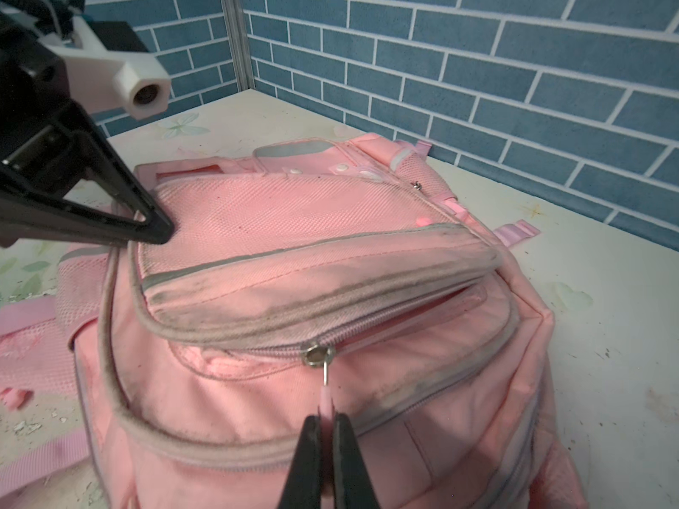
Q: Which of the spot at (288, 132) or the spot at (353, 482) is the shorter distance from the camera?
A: the spot at (353, 482)
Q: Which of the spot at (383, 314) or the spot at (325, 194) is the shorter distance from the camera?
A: the spot at (383, 314)
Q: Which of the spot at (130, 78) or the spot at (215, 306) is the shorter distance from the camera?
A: the spot at (215, 306)
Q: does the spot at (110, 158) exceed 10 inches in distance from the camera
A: no
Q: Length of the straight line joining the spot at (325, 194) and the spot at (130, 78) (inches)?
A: 6 inches
